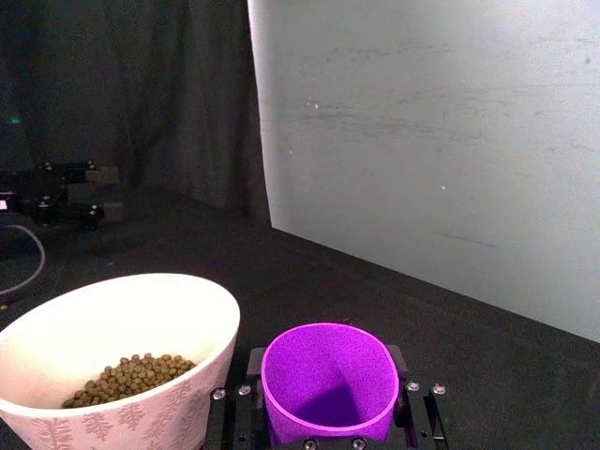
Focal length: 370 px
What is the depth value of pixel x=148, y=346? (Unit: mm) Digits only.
275

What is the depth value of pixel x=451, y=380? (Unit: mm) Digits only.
280

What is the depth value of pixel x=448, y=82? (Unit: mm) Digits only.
630

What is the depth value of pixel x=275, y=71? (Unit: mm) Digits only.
909

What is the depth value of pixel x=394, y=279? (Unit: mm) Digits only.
420

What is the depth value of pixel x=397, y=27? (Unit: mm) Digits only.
669

